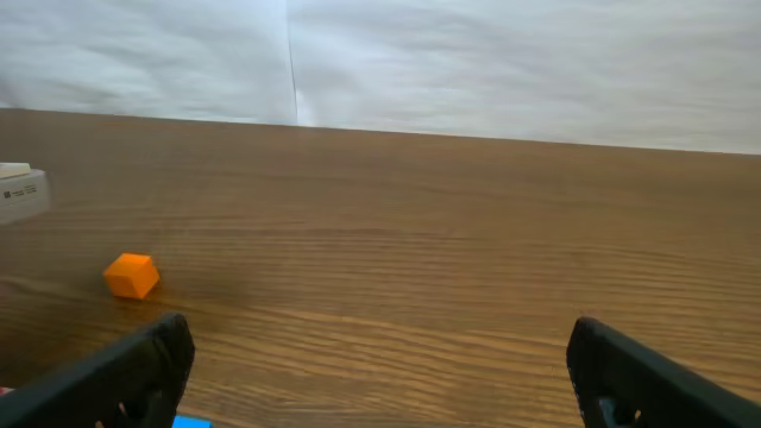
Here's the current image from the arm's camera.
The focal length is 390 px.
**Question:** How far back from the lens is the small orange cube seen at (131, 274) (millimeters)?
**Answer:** 318 mm.

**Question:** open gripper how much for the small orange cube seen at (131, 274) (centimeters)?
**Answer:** 4.2 cm.

